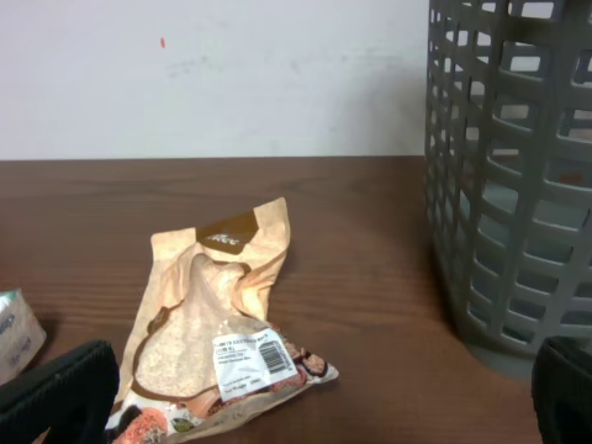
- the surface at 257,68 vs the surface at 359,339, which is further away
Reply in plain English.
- The surface at 257,68, it's more distant.
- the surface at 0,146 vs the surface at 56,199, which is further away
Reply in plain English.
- The surface at 0,146, it's more distant.
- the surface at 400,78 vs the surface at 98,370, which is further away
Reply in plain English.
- The surface at 400,78, it's more distant.
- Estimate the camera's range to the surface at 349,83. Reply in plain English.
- Around 55.6 cm.
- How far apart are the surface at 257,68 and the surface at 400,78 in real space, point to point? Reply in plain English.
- The distance is about 19.8 cm.
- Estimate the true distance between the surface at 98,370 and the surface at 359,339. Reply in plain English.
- Estimated: 25.3 cm.
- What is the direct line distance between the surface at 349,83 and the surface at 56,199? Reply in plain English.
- Estimated: 42.0 cm.
